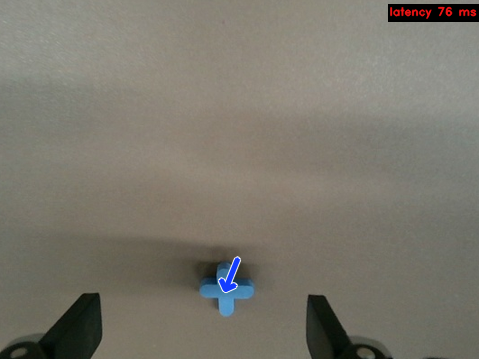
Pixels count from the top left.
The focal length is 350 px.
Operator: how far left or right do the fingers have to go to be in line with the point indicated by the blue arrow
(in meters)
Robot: right: 0.010 m
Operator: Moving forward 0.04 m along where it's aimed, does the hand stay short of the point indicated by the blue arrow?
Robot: no
